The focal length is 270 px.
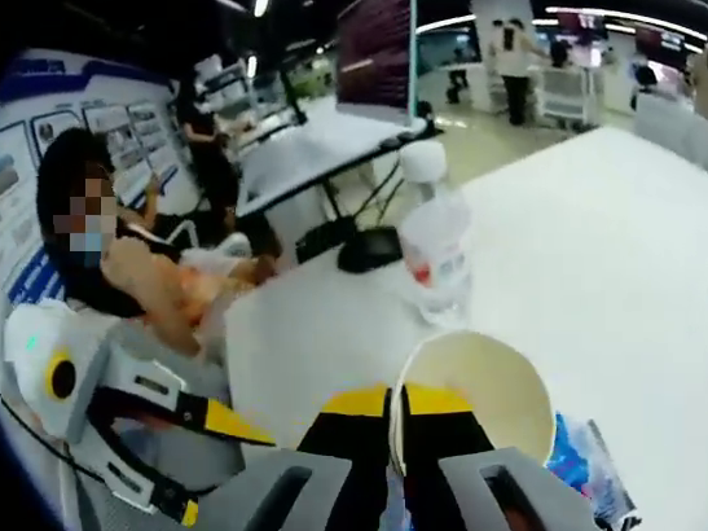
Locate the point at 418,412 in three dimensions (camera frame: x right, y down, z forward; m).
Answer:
(0.020, 0.047, 0.077)

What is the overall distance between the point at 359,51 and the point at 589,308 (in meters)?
0.519

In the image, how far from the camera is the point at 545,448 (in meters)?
0.067

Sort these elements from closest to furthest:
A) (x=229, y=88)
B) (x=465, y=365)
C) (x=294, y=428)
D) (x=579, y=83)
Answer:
(x=465, y=365)
(x=294, y=428)
(x=579, y=83)
(x=229, y=88)

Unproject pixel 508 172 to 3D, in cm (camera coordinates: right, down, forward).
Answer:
(29.0, -17.9, 44.3)

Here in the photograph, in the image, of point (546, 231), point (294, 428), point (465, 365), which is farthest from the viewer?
point (546, 231)

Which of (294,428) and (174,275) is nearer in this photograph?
(294,428)

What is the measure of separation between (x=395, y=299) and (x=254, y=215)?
0.623ft

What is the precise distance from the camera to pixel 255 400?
10.24 inches

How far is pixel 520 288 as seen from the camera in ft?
0.851

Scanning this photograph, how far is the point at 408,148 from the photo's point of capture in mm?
169

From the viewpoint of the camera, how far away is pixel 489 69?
2.521 meters

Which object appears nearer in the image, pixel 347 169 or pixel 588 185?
pixel 347 169

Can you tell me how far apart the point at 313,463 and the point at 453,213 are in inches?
6.89

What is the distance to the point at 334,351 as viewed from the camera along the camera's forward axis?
281mm

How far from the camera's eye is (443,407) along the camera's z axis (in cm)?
7.9

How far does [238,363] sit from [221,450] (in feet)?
0.378

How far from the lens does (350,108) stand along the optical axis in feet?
1.557

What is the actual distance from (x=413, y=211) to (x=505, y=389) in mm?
135

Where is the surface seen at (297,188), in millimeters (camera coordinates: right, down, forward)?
(-67, -88, 304)

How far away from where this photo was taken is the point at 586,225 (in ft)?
0.931

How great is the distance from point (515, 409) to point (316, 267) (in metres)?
0.338
